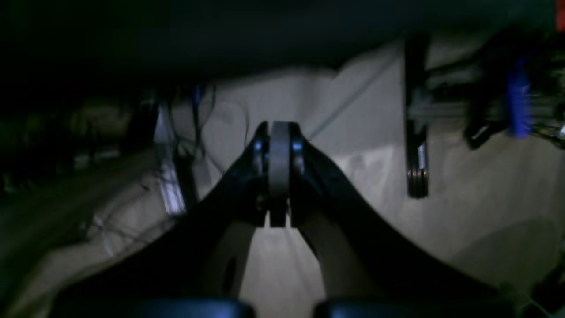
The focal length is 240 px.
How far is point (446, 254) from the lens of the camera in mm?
1241

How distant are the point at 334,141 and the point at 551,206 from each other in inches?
57.87

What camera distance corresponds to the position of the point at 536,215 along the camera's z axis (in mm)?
1369

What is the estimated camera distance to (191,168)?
33.39 inches

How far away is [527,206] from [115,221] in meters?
2.009

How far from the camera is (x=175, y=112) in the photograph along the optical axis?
809mm

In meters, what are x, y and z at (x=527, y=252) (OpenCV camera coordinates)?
(1.459, 0.559, 1.418)

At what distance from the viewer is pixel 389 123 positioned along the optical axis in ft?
3.336

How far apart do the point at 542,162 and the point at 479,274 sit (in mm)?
706

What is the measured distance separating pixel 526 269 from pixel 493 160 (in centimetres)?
83.6

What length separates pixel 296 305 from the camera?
106.7cm

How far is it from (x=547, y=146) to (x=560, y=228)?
601 millimetres

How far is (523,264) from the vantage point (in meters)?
1.431

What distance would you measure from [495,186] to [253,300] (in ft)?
4.347

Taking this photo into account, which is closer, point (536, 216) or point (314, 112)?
point (314, 112)

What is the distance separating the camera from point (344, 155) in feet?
3.242

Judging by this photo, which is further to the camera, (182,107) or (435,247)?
(435,247)

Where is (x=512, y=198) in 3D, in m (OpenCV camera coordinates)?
(1.239, 0.212, 1.291)

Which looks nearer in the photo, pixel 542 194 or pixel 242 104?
pixel 242 104

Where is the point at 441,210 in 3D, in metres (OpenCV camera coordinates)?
(0.773, 0.248, 1.176)

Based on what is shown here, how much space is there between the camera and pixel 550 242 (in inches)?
57.39
